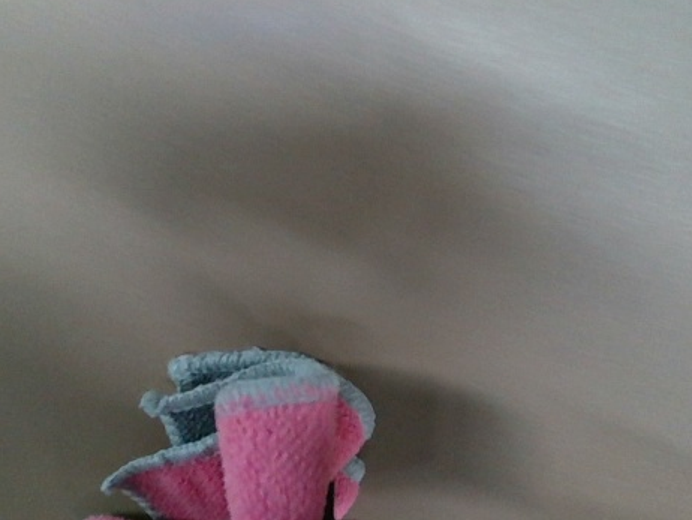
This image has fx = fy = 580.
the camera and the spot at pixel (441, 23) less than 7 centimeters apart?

No

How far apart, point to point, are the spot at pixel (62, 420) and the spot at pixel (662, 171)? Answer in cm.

Straight-line distance, the spot at pixel (62, 420) to the spot at pixel (662, 171): 18 centimeters.

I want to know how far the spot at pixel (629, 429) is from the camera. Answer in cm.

The spot at pixel (629, 429) has a depth from the camera of 15 centimeters.

